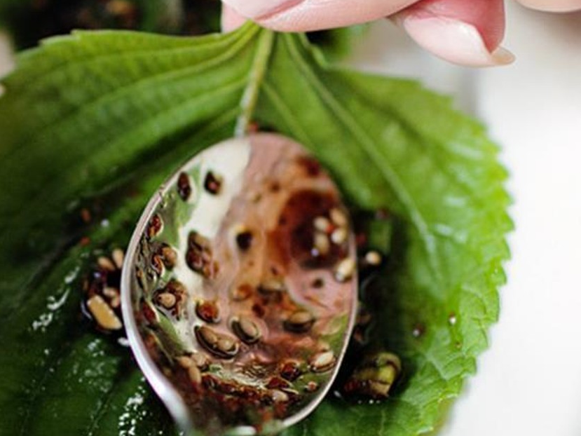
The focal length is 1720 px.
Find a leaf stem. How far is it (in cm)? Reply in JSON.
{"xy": [254, 80], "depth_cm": 28.0}
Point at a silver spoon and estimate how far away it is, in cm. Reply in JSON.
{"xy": [237, 309], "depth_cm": 26.1}
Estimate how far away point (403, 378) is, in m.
0.26
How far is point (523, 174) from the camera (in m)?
0.26
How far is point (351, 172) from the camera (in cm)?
27.7
